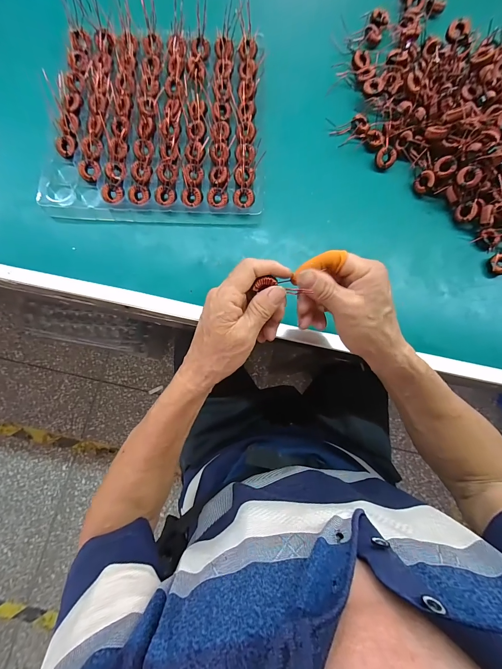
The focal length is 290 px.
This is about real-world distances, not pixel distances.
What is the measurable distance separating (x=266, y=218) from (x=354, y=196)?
12.6cm

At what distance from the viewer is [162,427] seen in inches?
11.01

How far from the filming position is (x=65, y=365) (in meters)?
1.039

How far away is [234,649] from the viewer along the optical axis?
0.153m

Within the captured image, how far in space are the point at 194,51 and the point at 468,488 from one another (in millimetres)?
652

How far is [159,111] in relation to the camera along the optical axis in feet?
1.271

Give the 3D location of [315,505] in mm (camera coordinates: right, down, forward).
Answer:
(58, 154, 258)

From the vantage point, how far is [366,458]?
46.2cm

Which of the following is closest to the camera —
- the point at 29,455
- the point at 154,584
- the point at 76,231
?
the point at 154,584

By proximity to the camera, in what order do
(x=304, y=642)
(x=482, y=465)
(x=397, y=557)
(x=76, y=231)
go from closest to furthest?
(x=304, y=642) < (x=397, y=557) < (x=482, y=465) < (x=76, y=231)

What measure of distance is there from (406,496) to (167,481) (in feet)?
0.830

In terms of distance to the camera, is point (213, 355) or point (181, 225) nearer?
point (213, 355)

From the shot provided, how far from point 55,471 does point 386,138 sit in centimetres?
128.0

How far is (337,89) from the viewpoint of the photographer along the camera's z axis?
1.375 feet

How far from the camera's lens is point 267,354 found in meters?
1.065

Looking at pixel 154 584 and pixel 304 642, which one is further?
pixel 154 584

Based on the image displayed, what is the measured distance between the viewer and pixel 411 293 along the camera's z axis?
1.226ft

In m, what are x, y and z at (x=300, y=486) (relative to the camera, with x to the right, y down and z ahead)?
(0.054, 0.166, 0.312)

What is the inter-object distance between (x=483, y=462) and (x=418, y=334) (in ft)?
0.513

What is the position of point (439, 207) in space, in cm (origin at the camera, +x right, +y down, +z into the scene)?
(26.1, -17.6, 39.7)

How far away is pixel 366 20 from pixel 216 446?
70.1 centimetres

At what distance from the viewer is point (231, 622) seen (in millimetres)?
166

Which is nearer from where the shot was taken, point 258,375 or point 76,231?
point 76,231
